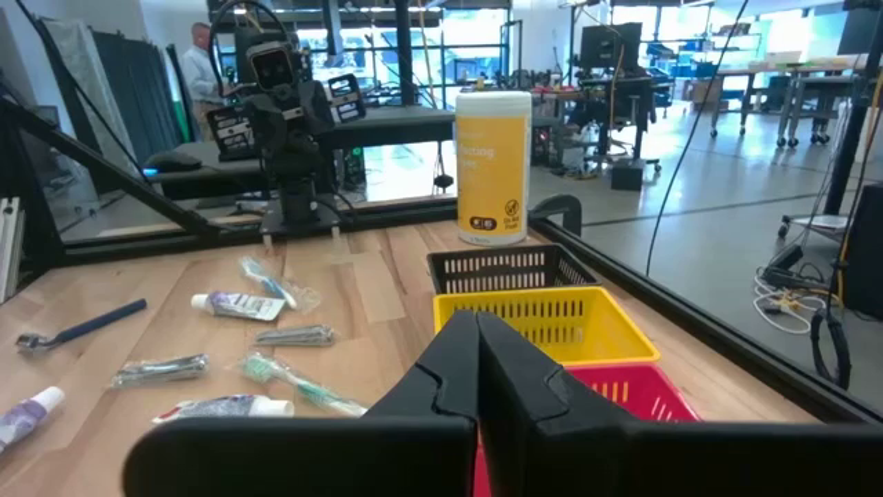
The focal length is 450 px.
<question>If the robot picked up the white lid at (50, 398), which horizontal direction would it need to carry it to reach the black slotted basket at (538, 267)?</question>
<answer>right</answer>
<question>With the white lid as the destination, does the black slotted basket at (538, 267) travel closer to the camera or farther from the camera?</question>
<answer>closer</answer>
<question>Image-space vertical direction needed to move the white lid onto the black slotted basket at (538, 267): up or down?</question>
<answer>up</answer>
